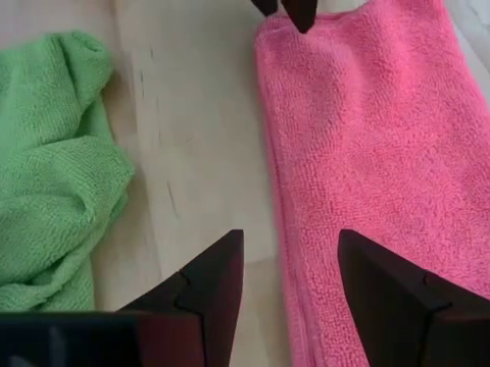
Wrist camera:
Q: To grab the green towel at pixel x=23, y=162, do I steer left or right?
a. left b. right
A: a
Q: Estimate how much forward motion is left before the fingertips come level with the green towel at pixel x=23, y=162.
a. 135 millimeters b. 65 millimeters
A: b
